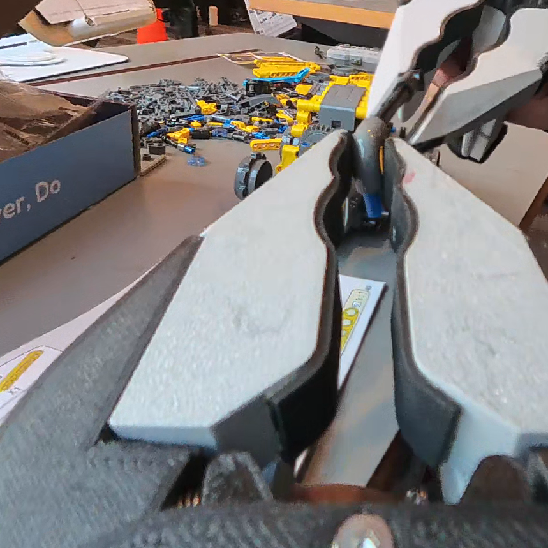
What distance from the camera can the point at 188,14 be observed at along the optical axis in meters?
2.51

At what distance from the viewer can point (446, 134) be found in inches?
6.86

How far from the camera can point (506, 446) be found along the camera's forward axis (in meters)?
0.06

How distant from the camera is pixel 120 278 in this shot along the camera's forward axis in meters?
0.30

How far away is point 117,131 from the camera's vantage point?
375 millimetres
